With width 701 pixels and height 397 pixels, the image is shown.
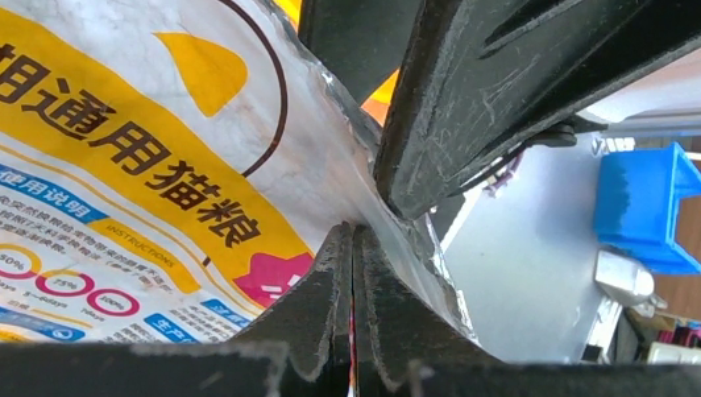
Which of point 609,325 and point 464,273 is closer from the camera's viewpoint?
point 464,273

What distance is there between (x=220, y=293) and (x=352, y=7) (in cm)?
9.6

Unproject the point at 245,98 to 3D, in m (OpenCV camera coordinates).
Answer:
(-0.022, -0.021, 0.120)

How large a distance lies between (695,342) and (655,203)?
3047 millimetres

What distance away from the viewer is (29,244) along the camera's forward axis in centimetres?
16.4

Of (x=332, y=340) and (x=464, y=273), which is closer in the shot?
(x=332, y=340)

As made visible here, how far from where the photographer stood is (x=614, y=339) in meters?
0.97

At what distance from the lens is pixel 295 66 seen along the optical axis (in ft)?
0.38

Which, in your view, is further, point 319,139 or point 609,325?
point 609,325

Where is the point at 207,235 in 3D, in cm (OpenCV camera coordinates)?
(-3.9, 1.0, 15.7)

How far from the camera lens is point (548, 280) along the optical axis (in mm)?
775

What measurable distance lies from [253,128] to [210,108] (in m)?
0.01

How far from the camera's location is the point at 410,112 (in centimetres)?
10.3

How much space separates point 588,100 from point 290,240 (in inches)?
3.17

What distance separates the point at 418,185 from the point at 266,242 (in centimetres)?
5.7

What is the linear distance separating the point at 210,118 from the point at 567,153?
77.0 cm

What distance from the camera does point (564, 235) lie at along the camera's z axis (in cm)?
80.6

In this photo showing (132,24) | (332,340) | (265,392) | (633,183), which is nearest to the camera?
(265,392)

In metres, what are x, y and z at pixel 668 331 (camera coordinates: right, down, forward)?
(1.857, 0.776, 3.319)

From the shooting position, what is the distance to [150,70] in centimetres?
11.5

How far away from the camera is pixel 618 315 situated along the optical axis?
3.170ft

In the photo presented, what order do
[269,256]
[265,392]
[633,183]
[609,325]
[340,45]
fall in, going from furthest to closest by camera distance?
[609,325], [633,183], [269,256], [340,45], [265,392]

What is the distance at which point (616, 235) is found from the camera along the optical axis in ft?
2.81
